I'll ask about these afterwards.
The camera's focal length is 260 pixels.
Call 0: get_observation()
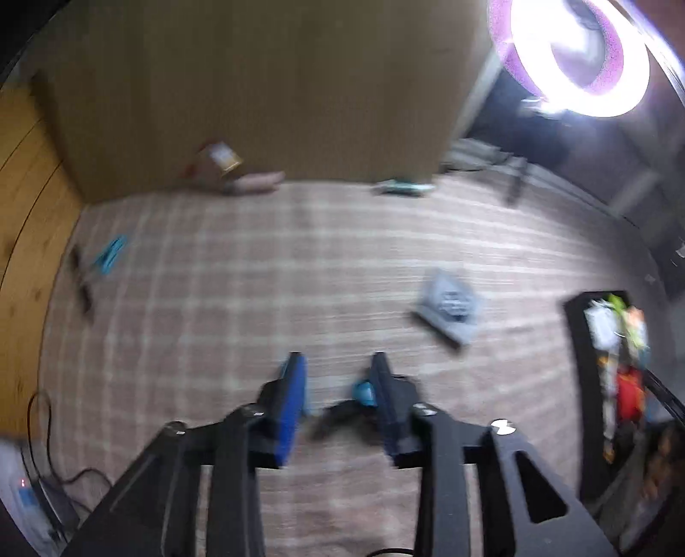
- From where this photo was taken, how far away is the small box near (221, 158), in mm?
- 263 millimetres
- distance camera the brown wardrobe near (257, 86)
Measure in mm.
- 210 millimetres
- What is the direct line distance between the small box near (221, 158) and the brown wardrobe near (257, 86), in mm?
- 98 millimetres
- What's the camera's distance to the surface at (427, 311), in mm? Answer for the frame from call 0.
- 248 millimetres
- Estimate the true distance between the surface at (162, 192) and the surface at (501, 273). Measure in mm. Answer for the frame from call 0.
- 458 millimetres
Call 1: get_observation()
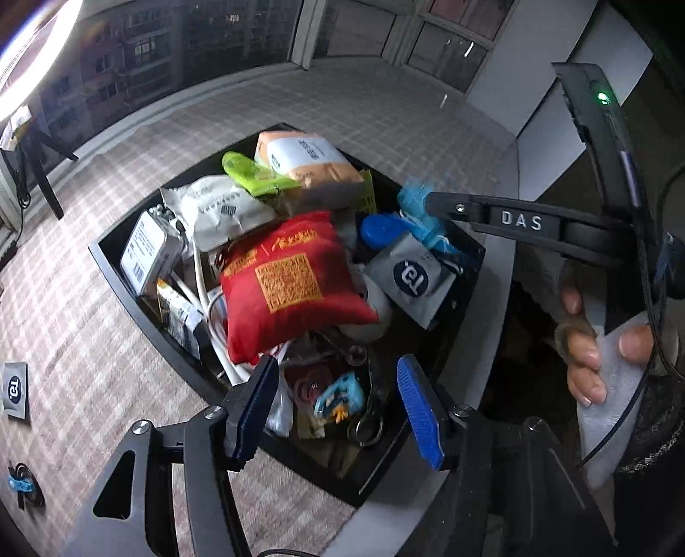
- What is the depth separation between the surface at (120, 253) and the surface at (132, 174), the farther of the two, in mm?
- 75 millimetres
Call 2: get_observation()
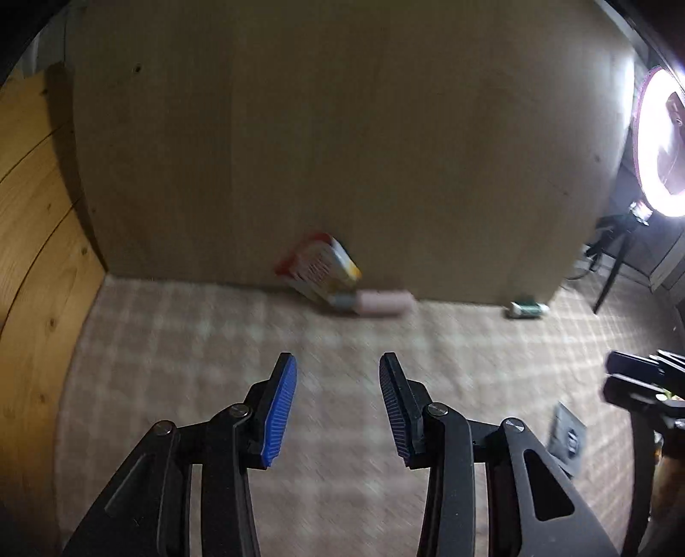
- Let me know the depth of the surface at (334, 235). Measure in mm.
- 206 millimetres
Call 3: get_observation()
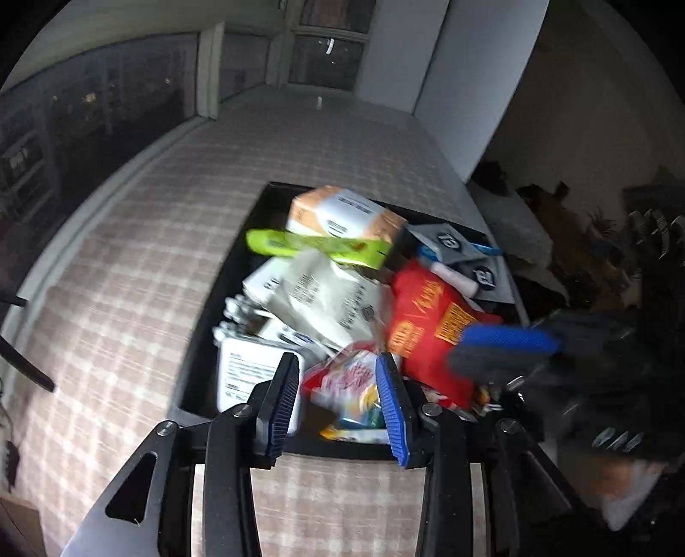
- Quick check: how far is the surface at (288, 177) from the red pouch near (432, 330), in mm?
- 379 millimetres
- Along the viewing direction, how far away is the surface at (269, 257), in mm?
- 275 millimetres
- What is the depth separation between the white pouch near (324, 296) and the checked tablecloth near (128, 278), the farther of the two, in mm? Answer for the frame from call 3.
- 53 millimetres
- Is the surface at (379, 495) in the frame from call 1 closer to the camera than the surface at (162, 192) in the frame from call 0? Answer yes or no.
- Yes
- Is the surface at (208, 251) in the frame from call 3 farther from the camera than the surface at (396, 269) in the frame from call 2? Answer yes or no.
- Yes
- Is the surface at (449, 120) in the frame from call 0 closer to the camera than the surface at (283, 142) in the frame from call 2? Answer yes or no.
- No
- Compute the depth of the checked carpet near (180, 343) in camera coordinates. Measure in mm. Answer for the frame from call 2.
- 191 millimetres
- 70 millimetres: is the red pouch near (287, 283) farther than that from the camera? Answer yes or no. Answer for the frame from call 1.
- Yes
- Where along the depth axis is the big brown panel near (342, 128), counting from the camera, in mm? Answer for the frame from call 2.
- 151 millimetres
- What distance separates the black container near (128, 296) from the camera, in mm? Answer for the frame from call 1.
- 175 millimetres
